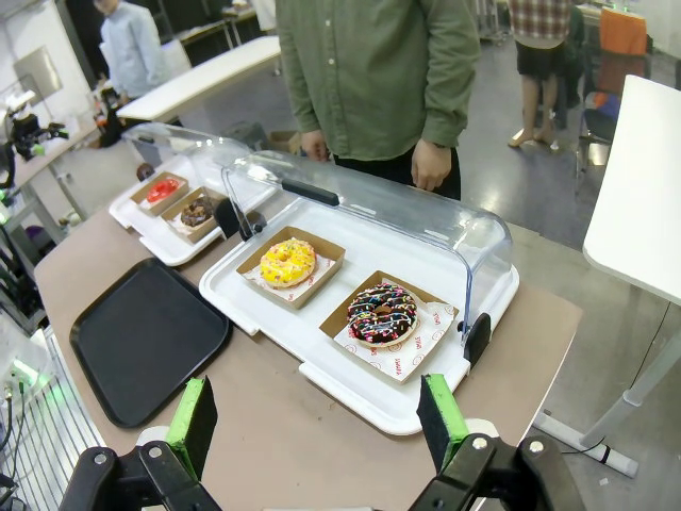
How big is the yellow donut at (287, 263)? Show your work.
Real size ≈ 9.3 cm
Edges: (261, 274), (313, 254)
Size in the image = √((313 - 261)² + (274 - 254)²) = 56 px
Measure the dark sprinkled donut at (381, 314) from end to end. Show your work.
Real size ≈ 9.0 cm
Edges: (348, 319), (416, 308)
Size in the image = √((416 - 348)² + (319 - 308)²) = 69 px
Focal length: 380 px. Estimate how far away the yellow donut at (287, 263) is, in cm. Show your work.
Depth = focal length × real size / size in the image = 380 × 9.3 / 56 = 63.1 cm
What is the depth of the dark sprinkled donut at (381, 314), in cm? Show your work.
Depth = focal length × real size / size in the image = 380 × 9.0 / 69 = 49.6 cm
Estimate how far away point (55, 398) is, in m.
0.68
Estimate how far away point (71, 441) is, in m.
0.60
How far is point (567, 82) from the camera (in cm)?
221.4
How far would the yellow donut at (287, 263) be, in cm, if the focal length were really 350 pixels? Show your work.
Depth = focal length × real size / size in the image = 350 × 9.3 / 56 = 58.1 cm
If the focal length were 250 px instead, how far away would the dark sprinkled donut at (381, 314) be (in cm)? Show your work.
Depth = focal length × real size / size in the image = 250 × 9.0 / 69 = 32.6 cm
